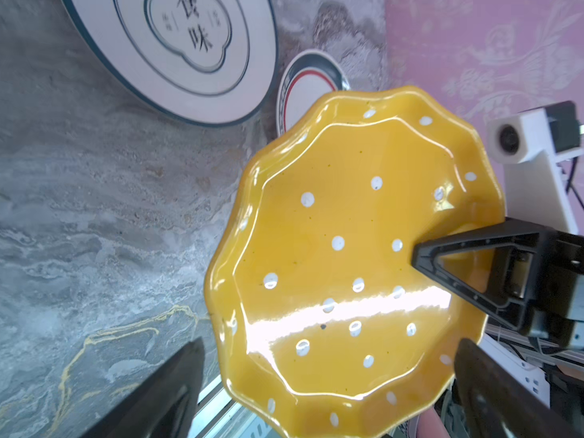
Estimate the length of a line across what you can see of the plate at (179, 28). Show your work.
Physical span ≈ 17.0 cm
Edge pixels: (89, 46), (277, 46)
Apparent span = 277 - 89 = 188 px
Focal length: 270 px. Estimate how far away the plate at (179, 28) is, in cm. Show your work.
Depth = focal length * physical span / apparent span = 270 * 17.0 / 188 = 24.4 cm
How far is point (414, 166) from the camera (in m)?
0.17
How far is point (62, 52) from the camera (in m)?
0.18
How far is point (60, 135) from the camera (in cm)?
17.9
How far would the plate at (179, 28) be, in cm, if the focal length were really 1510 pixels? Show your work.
Depth = focal length * physical span / apparent span = 1510 * 17.0 / 188 = 136.5 cm
